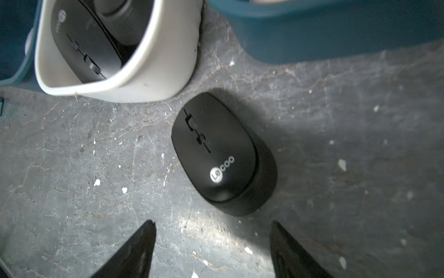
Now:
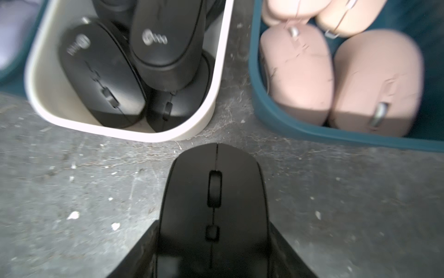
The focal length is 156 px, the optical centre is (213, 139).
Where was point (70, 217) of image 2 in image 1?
[95, 184]
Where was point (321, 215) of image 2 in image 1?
[347, 165]
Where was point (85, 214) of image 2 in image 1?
[104, 181]
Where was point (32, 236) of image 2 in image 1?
[75, 200]
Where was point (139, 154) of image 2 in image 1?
[137, 123]
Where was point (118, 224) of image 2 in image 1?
[126, 188]
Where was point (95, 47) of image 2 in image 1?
[69, 17]
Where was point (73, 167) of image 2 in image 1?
[94, 142]
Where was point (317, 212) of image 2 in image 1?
[341, 161]
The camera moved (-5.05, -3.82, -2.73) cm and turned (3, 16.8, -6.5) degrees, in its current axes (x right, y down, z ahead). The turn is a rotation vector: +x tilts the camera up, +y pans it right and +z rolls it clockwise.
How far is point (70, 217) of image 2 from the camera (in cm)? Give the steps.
Same point in image 1: (95, 184)
Lens distortion: small, but non-square pixels can throw off triangulation
Depth by eye: about 17.3 cm
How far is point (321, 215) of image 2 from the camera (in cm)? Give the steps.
Same point in image 1: (347, 165)
Lens distortion: small, but non-square pixels can throw off triangulation
Depth by eye: about 14.8 cm
